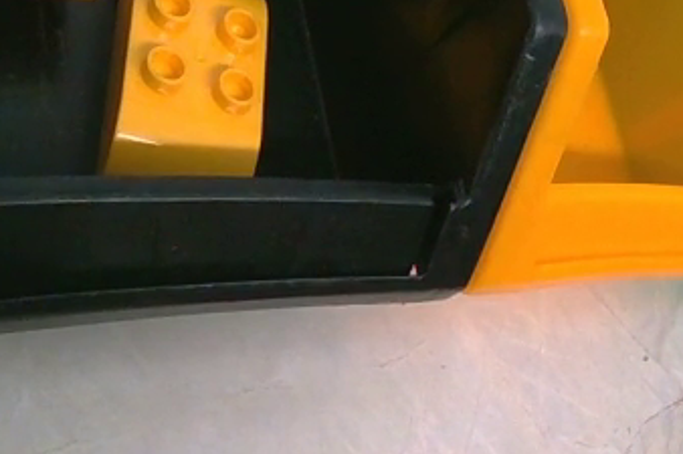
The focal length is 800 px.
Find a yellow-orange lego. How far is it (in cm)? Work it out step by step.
Pixel: (186, 87)
Endpoints: (113, 61), (263, 70)
Apparent span = √((263 - 113)² + (70 - 61)²) = 150 px
Physical span ≈ 3.3 cm
Distance from the camera = focal length · physical span / apparent span = 800 · 3.3 / 150 = 17.6 cm
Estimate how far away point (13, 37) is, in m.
0.18
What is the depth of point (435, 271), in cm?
17.6
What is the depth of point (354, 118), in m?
0.20
